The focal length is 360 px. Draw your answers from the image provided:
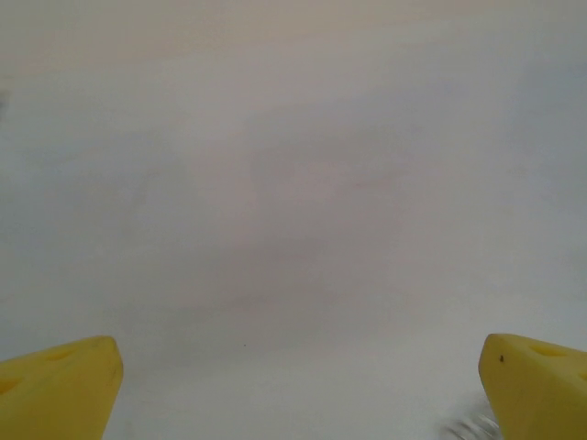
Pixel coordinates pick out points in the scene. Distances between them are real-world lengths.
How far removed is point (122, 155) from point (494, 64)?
0.488m

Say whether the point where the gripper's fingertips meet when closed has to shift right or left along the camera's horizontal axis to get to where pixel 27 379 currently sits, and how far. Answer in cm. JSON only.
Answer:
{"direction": "left", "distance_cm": 5.4}

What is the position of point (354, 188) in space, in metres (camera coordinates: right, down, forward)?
(0.062, -0.032, 0.373)

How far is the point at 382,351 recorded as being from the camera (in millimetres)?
283

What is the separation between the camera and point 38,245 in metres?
0.350

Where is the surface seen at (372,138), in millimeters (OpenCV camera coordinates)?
(90, -92, 410)

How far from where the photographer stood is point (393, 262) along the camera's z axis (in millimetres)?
325

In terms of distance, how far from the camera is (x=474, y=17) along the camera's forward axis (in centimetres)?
53.9

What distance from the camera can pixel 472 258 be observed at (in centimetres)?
32.4

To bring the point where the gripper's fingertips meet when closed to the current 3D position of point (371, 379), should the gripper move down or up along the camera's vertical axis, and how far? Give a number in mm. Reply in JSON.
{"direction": "down", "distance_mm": 86}

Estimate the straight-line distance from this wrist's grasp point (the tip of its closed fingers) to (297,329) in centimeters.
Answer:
20.9

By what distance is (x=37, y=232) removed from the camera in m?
0.359

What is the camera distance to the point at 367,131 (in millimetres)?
417

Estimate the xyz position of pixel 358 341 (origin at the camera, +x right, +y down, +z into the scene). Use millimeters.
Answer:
(51, 98, 288)

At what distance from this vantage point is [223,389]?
0.894 ft

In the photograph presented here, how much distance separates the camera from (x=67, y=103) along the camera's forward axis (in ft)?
1.539

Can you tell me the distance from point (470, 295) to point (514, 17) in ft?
1.539

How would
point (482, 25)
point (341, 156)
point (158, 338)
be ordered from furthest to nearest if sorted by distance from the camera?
1. point (482, 25)
2. point (341, 156)
3. point (158, 338)

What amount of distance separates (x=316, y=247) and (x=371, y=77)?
0.263 m

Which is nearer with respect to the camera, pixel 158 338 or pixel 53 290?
pixel 158 338

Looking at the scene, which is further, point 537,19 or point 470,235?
point 537,19

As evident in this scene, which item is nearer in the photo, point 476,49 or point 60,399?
point 60,399

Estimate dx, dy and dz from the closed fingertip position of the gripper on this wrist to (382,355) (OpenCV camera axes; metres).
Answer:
(0.067, 0.071, 0.188)

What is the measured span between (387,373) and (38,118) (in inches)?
19.78

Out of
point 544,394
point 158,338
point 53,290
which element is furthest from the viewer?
point 53,290

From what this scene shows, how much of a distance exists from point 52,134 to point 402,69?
452 mm

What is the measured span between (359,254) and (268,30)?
365mm
